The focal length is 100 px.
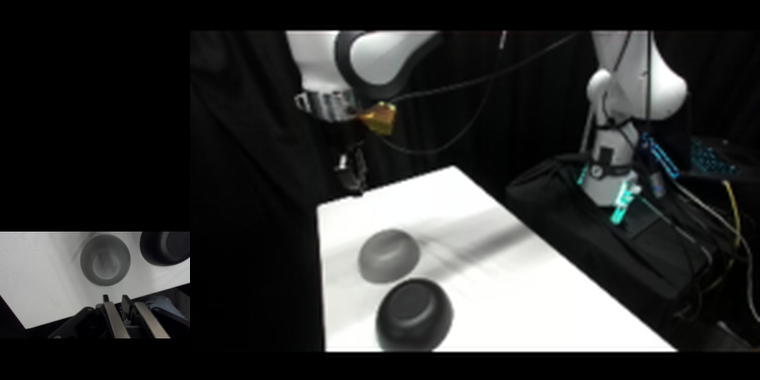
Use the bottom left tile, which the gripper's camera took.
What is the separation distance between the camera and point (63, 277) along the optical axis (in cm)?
38.5

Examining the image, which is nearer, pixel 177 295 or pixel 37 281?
pixel 37 281

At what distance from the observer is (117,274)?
1.051 ft

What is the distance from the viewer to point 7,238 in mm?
334

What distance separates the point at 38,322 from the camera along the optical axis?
1.526 ft

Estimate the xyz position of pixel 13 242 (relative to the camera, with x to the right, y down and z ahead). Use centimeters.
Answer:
(-27.1, -14.3, 33.8)

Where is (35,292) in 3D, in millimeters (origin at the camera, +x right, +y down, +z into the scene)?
(-240, 27, 410)

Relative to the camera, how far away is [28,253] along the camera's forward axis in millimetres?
352

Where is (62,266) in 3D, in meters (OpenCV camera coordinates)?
(-0.119, -0.073, 0.369)

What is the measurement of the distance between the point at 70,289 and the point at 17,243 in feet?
0.763

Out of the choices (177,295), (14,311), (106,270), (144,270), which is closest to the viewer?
(106,270)

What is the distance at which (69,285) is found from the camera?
0.398 meters

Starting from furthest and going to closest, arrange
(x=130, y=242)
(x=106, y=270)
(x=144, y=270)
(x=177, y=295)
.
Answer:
(x=177, y=295) > (x=144, y=270) > (x=130, y=242) > (x=106, y=270)

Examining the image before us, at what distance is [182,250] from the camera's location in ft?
0.960

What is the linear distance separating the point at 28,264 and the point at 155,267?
1.500 feet

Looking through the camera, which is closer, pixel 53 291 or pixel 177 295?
pixel 53 291

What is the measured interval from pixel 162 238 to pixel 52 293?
0.415 m

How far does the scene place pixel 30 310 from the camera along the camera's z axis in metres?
0.441

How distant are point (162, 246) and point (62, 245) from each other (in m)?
0.309

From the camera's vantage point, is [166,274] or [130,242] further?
[166,274]

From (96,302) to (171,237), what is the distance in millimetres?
321

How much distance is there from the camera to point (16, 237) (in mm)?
333

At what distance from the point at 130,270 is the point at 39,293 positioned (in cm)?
36.4
